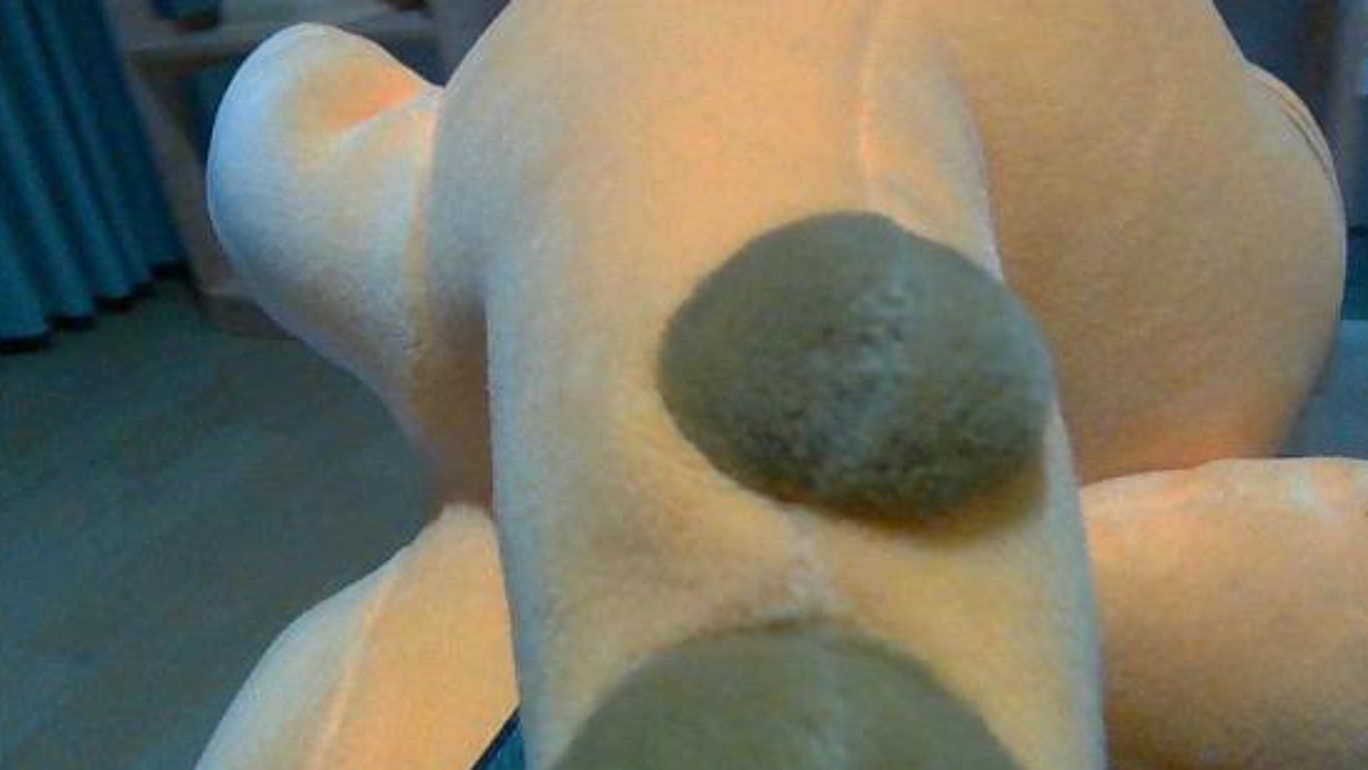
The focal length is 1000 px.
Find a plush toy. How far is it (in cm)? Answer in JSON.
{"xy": [861, 278], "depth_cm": 6.3}
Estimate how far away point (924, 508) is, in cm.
6.1
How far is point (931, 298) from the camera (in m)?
0.06
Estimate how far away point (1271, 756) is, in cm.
9.4
